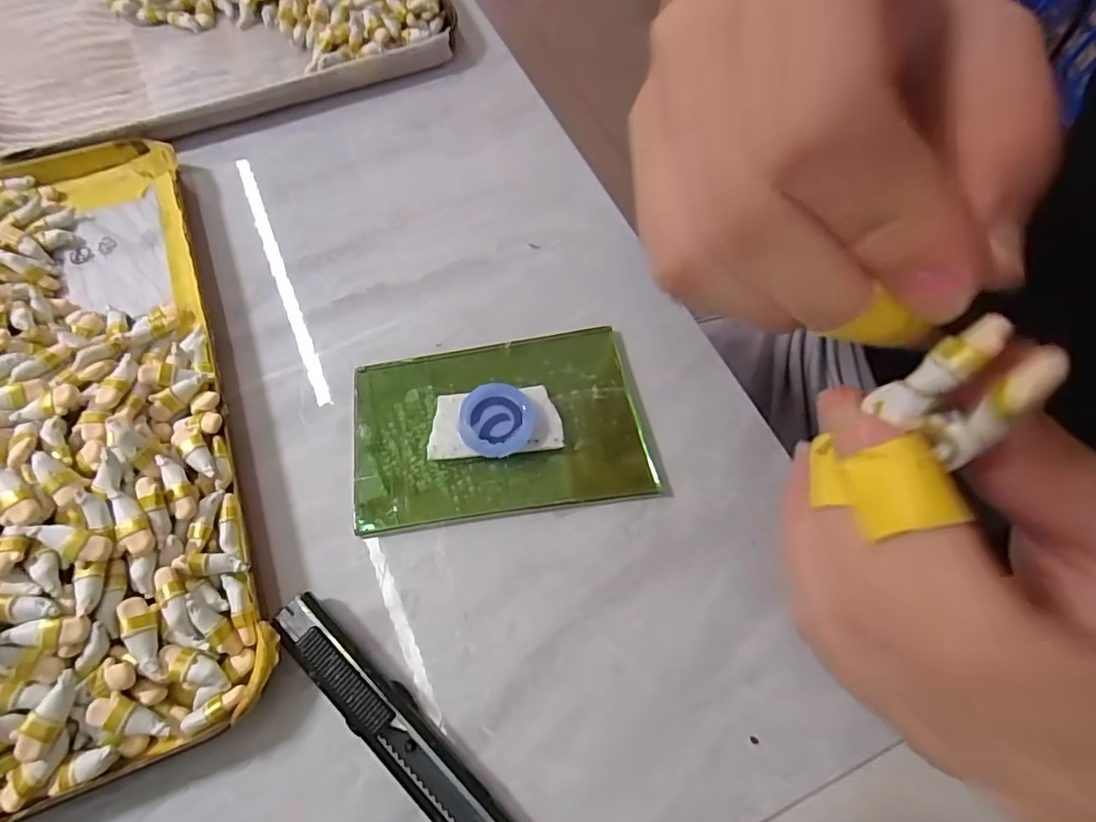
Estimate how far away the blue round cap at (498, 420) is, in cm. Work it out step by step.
Edge pixels: (458, 422), (539, 422)
Real span ≈ 2.9 cm
Span in pixels = 539 - 458 = 81 px
Focal length ≈ 540 px
Depth = focal length · real span / span in pixels = 540 · 2.9 / 81 = 19.3 cm
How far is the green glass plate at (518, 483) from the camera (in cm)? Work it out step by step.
Edge pixels: (352, 459), (647, 416)
Real span ≈ 10.9 cm
Span in pixels = √((647 - 352)² + (459 - 416)²) = 298 px
Depth = focal length · real span / span in pixels = 540 · 10.9 / 298 = 19.8 cm
